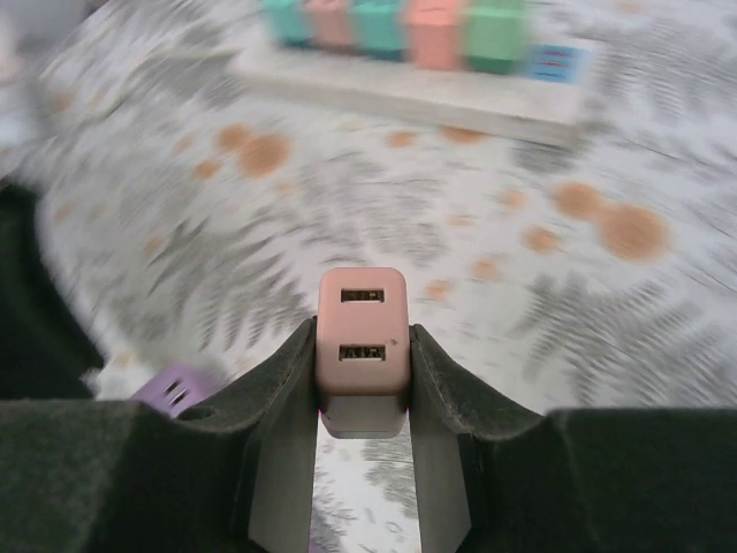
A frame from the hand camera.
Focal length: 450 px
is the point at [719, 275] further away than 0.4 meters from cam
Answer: no
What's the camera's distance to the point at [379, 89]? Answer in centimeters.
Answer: approx. 35.5 centimeters
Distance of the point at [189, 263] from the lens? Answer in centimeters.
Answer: approx. 36.3 centimeters
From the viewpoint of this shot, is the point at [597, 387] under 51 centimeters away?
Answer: yes
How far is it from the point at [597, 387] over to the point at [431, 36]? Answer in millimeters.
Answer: approx. 258 millimeters
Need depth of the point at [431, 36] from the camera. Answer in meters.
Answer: approx. 0.320 meters
